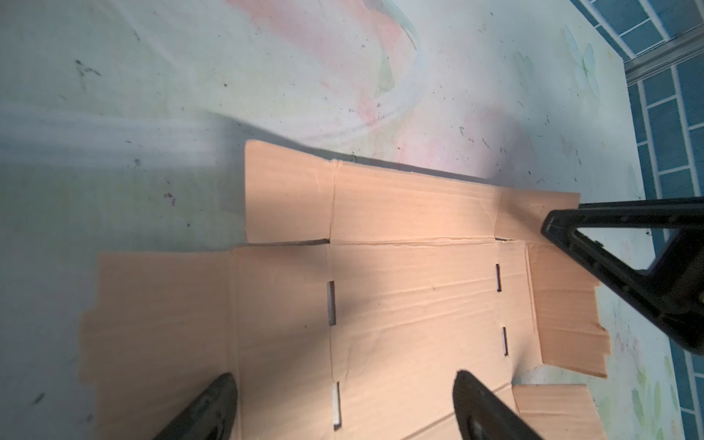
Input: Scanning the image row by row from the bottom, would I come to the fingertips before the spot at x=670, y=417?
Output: no
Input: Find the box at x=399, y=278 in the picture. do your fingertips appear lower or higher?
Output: lower
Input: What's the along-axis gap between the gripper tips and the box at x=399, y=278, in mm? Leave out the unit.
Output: 57
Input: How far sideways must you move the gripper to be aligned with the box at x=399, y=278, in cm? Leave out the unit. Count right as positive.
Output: +3.5
